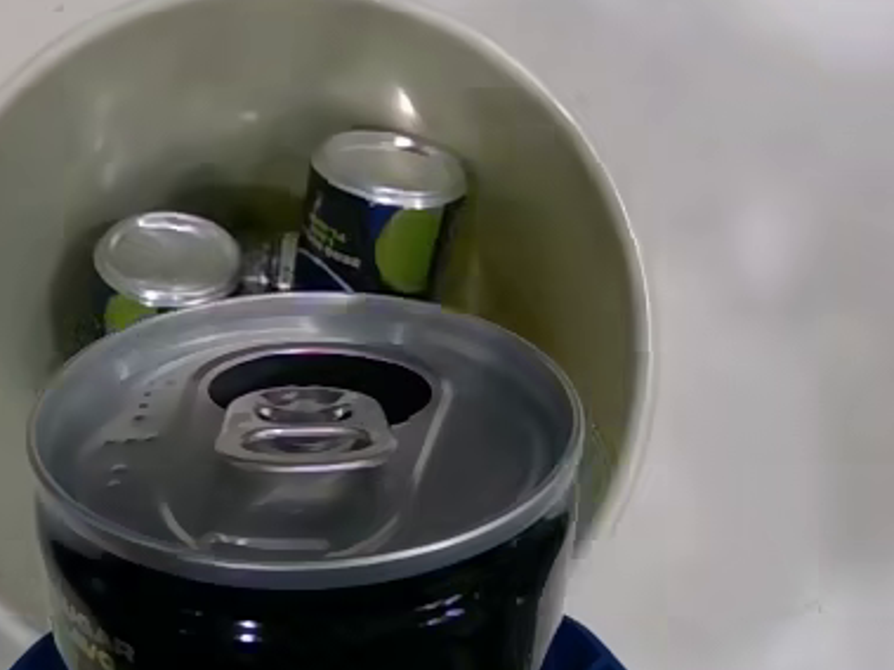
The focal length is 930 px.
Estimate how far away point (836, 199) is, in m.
0.49
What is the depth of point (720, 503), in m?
0.46
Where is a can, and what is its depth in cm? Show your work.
Pixel: (364, 211)
Edges: (305, 205), (453, 220)
Apparent size = sqrt((453 - 305)**2 + (220 - 205)**2) = 149 px
Real size ~ 4.9 cm
Distance = focal length * real size / apparent size = 930 * 4.9 / 149 = 30.6 cm
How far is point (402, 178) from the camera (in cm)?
30.2
